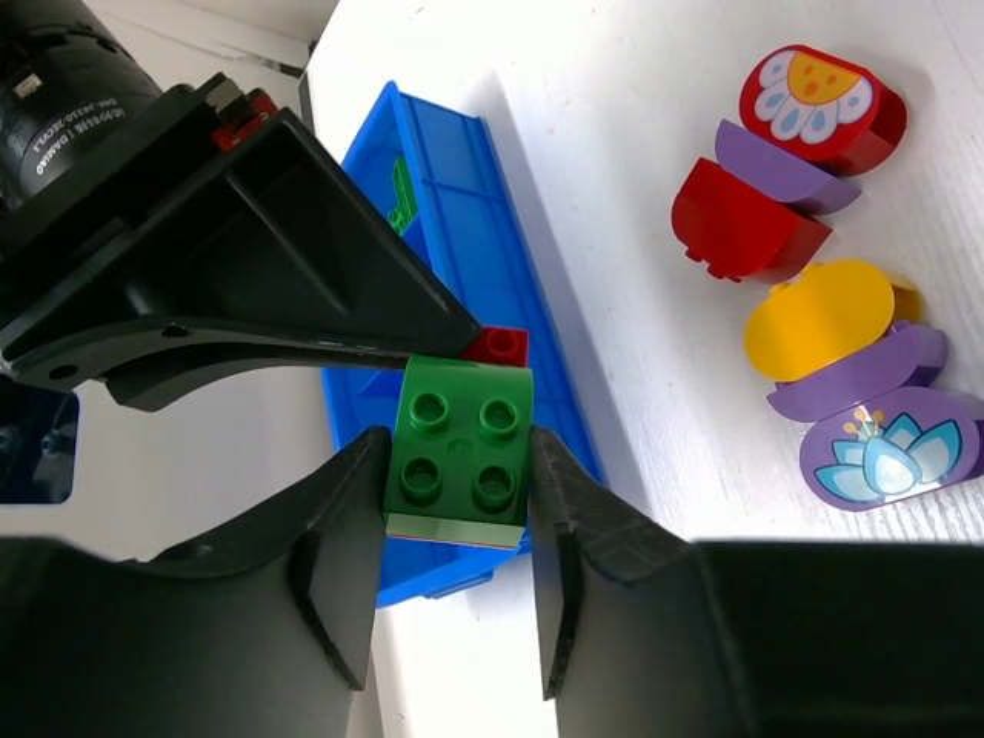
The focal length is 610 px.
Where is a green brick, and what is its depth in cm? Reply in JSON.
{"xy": [458, 462], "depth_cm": 13.6}
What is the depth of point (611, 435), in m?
0.38
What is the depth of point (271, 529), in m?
0.08
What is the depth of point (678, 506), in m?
0.34
